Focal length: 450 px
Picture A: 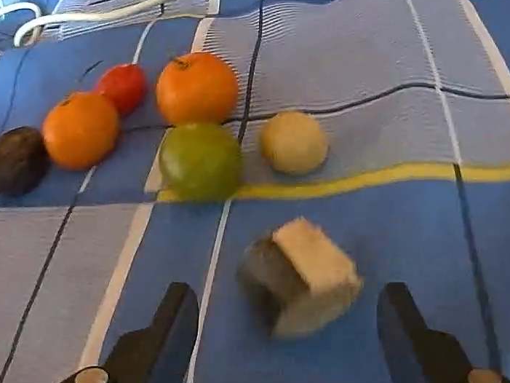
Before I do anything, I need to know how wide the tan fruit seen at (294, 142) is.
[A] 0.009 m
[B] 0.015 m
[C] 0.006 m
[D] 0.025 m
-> D
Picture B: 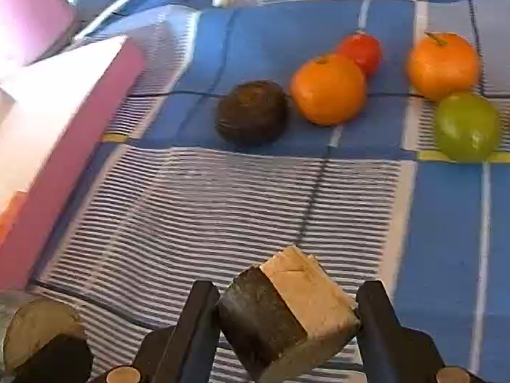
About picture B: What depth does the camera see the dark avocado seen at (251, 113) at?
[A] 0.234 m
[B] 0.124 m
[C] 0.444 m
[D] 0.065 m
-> A
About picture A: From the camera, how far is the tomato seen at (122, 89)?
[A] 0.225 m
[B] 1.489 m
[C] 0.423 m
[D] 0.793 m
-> A
